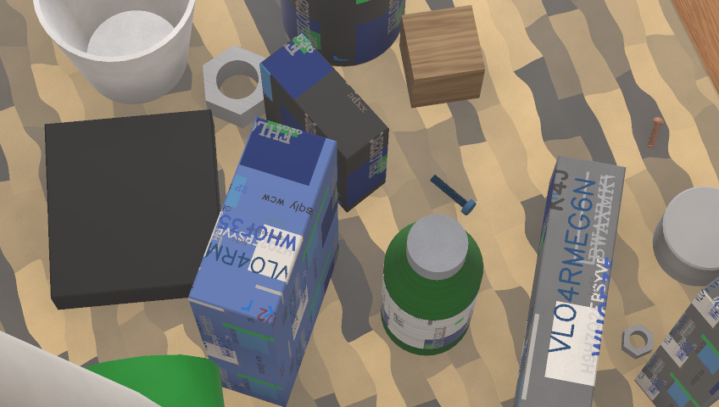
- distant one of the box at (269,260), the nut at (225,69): the nut
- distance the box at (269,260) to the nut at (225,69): 23.6cm
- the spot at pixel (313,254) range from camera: 77.8cm
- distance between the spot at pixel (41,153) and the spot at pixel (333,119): 19.0cm
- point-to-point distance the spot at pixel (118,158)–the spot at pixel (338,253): 13.6cm
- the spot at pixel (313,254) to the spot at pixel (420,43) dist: 17.6cm
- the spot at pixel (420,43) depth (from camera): 89.7cm
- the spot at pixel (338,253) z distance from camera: 89.8cm
